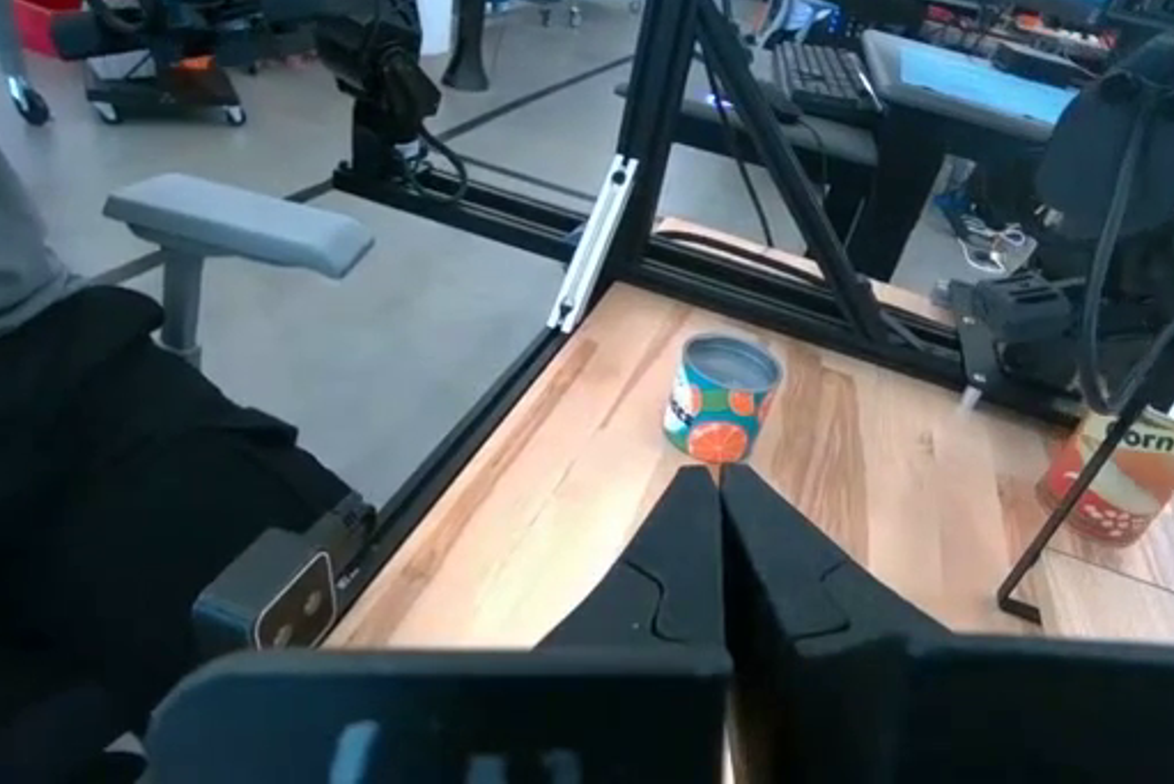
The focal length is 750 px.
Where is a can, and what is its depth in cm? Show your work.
Position in the image: (729, 373)
Edge pixels: (674, 386), (767, 413)
Size in the image = sqrt((767 - 674)^2 + (413 - 386)^2) = 97 px
True size ≈ 5.9 cm
Distance from the camera = focal length * true size / size in the image = 750 * 5.9 / 97 = 45.6 cm
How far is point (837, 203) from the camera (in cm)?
101.7
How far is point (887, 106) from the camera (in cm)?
94.8
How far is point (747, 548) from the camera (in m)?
0.078
